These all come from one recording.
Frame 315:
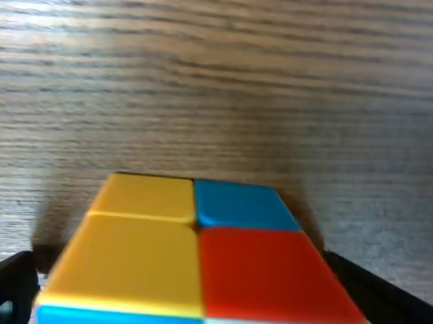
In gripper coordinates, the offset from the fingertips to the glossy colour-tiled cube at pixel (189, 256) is 0.3 cm to the right, 3.0 cm up and 2.7 cm back.
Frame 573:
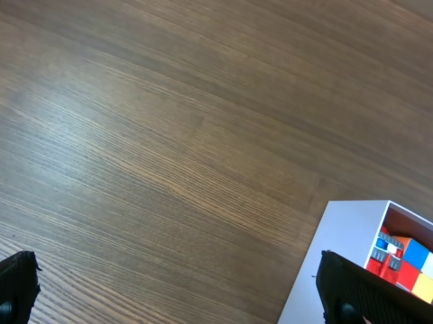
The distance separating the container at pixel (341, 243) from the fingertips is 26.3 cm.
